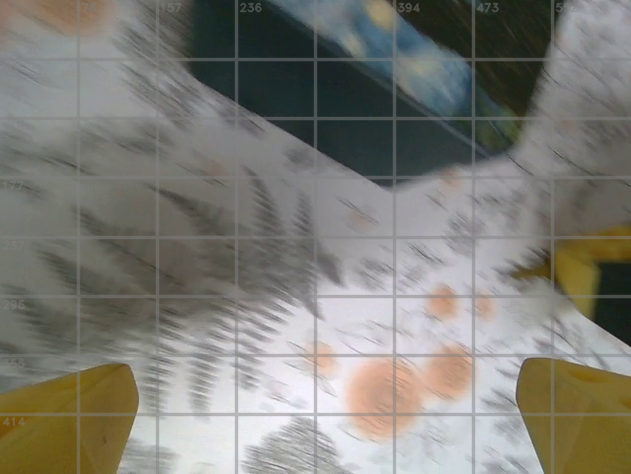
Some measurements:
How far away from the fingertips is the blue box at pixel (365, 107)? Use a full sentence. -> The separation between the fingertips and the blue box at pixel (365, 107) measures 90 millimetres.
